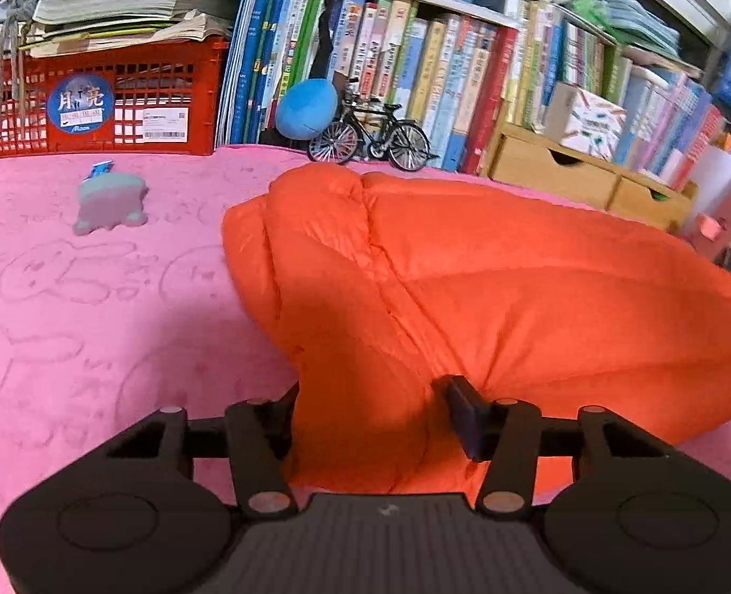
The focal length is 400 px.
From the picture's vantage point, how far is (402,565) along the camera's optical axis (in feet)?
0.150

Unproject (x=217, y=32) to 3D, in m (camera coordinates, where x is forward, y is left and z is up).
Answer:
(0.330, 0.159, 0.275)

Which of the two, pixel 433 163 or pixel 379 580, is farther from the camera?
pixel 433 163

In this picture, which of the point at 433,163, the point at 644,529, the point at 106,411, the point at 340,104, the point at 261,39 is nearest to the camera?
the point at 644,529

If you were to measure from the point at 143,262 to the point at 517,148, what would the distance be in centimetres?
47.6

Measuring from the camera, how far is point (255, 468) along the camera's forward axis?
0.070 metres

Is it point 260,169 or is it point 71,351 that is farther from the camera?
point 260,169

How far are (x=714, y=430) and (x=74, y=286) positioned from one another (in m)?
0.420

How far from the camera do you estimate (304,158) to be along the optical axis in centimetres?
44.8

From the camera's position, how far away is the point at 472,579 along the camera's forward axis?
0.137ft

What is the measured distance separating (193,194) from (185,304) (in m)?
0.157

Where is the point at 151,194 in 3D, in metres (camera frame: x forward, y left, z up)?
(0.316, 0.195, 0.091)

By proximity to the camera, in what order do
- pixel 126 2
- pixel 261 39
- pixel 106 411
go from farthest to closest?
pixel 261 39, pixel 126 2, pixel 106 411

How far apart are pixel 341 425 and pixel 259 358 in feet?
0.308

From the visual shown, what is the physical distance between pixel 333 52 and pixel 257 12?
0.349ft

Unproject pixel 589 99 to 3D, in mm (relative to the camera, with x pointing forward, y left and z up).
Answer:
(458, -320, 286)

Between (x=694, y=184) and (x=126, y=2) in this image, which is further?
(x=694, y=184)

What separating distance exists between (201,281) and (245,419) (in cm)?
16.8

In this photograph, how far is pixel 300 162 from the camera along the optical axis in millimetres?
432

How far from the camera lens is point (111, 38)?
259mm

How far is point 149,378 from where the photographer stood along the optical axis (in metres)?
0.170

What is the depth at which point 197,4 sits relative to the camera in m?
0.311

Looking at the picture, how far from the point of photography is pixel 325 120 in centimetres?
41.5
